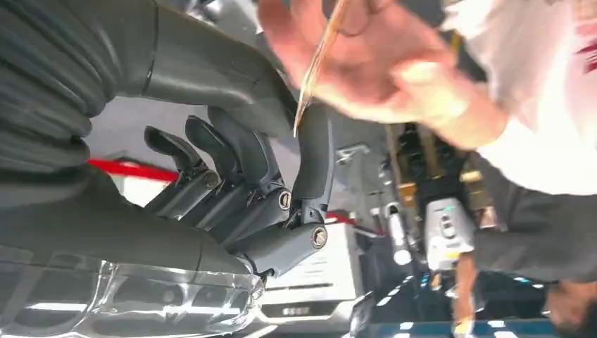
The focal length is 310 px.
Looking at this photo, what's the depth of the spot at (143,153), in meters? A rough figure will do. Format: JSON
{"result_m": 2.50}
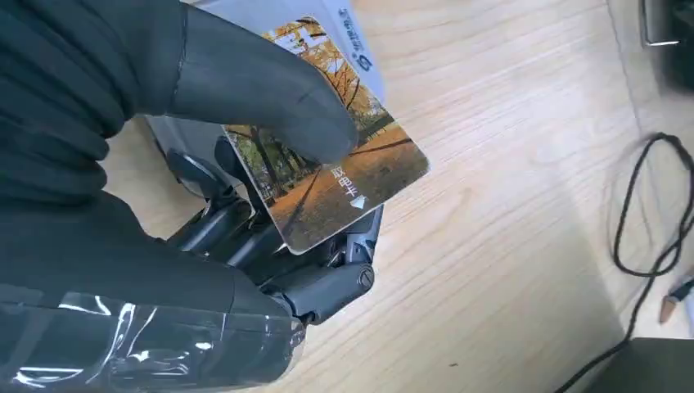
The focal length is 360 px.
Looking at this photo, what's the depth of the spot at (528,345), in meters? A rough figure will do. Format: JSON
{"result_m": 0.31}
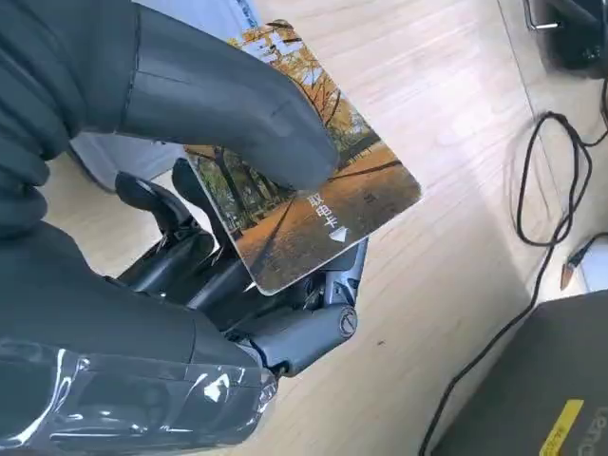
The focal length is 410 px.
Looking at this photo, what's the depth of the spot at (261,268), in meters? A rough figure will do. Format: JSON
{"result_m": 0.12}
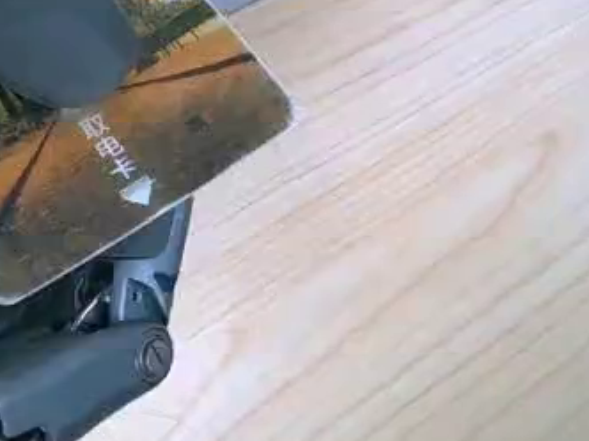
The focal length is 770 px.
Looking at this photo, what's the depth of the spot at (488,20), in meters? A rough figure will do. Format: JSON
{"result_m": 0.25}
